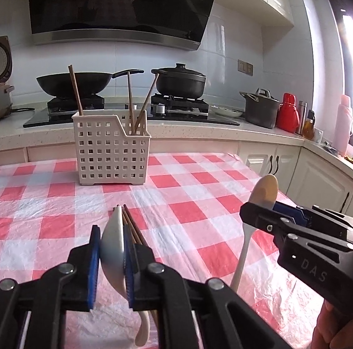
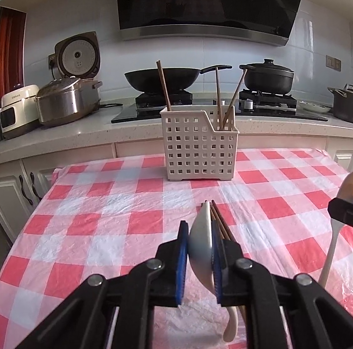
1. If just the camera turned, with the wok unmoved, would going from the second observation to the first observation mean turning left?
no
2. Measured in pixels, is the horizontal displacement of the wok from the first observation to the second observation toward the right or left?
right
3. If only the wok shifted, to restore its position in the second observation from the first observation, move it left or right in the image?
right
